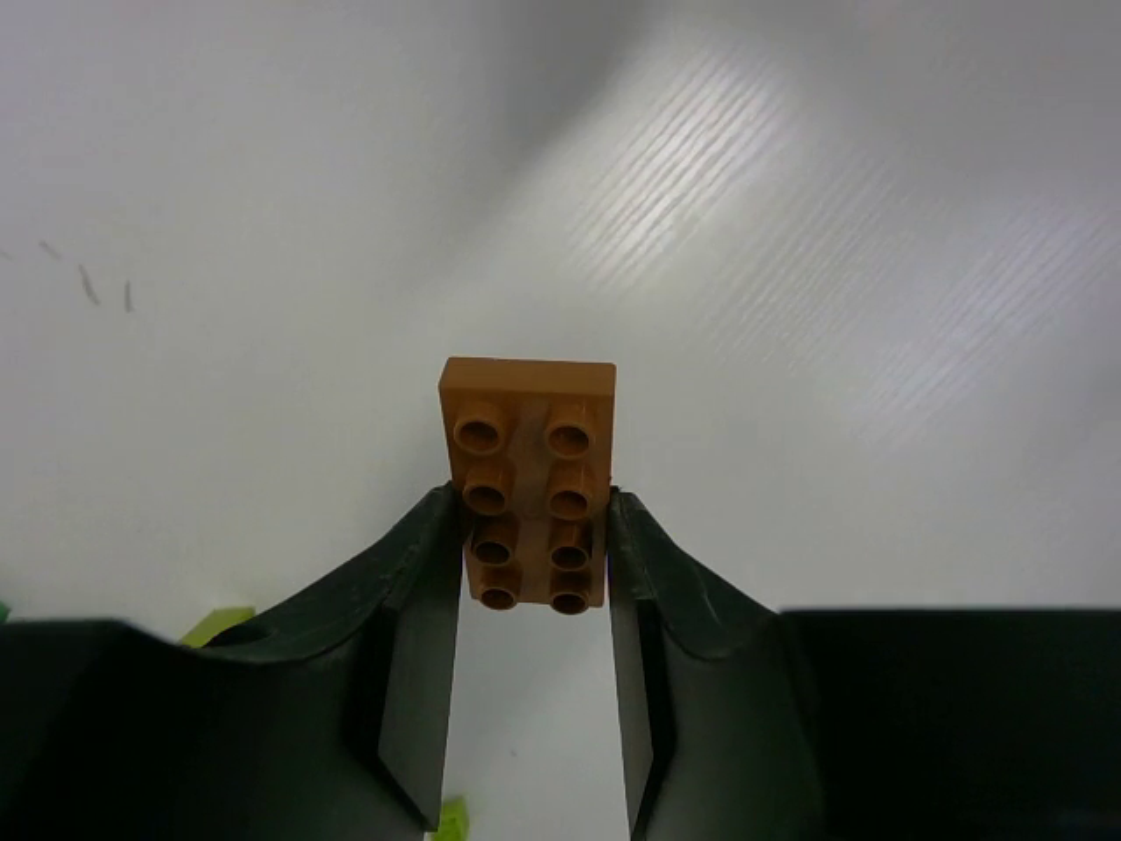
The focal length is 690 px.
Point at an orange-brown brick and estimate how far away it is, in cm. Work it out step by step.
Pixel: (528, 424)
Endpoints: (453, 483), (607, 489)
Apparent span = √((607 - 453)² + (489 - 483)²) = 154 px
Real span ≈ 3.0 cm
Distance = focal length × real span / apparent span = 690 × 3.0 / 154 = 13.4 cm
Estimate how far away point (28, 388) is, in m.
0.291
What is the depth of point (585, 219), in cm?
27.3
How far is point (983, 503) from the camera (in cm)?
28.9
